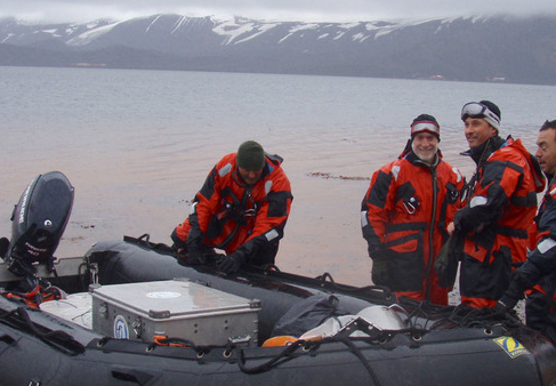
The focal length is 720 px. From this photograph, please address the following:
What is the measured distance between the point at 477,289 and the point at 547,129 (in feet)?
2.82

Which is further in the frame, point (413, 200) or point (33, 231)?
point (33, 231)

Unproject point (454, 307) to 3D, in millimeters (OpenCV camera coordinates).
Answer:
(831, 539, 3346)

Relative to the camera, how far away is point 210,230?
4.94 meters

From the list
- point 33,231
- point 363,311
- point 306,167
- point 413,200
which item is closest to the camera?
point 363,311

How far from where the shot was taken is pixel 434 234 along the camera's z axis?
406 cm

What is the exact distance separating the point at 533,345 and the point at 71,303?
2.86 meters

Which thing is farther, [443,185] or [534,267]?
[443,185]

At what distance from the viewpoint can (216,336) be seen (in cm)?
345

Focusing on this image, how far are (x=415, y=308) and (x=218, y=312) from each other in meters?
0.97

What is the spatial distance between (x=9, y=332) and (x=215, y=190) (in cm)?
163

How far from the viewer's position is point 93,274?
17.8 feet

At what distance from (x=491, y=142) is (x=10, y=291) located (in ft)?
10.8

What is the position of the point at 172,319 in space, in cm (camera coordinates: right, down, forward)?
(-48, 58, 331)

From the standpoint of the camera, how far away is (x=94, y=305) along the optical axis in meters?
3.83

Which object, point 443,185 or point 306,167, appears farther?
point 306,167

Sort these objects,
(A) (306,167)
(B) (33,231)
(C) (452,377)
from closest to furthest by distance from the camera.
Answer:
(C) (452,377), (B) (33,231), (A) (306,167)

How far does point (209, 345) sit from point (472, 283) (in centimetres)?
134

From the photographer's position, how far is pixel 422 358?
2866mm

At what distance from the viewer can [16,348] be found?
356 centimetres

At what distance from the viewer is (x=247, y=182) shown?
15.3ft

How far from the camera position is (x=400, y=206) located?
4.07 m

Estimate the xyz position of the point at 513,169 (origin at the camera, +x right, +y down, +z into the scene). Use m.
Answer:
(1.12, -0.11, 3.39)
